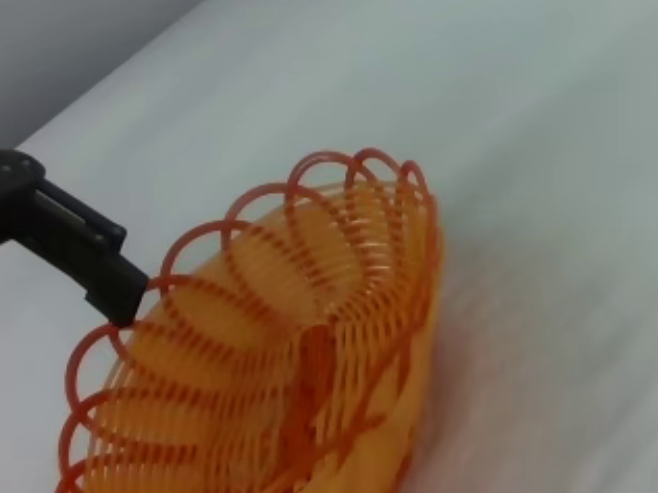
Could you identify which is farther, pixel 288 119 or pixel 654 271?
pixel 288 119

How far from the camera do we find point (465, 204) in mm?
486

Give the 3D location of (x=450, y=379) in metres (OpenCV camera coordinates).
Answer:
(0.039, 0.043, 0.403)

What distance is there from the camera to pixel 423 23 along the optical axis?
672 mm

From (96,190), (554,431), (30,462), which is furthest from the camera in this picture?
(96,190)

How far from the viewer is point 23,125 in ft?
3.091

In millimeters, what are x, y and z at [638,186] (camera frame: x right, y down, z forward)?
(107, -21, 428)

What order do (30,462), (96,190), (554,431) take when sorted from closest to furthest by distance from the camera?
(554,431), (30,462), (96,190)

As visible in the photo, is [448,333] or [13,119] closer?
[448,333]

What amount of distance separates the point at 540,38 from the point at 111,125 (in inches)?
14.06

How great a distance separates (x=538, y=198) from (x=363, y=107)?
0.597 ft

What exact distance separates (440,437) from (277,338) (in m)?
0.106

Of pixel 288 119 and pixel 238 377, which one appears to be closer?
pixel 238 377

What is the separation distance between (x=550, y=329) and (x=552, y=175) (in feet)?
0.298

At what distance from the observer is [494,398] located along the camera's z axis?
38.3cm

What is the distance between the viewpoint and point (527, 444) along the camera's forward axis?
35.8 cm

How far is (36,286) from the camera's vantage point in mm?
673

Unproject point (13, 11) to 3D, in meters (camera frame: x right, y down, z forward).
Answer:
(-0.224, -0.169, 0.920)

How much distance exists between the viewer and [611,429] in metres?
0.343

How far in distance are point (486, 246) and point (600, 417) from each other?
0.381 ft

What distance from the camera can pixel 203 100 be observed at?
2.526ft

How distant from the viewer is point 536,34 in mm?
577

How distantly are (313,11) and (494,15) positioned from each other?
0.660 ft
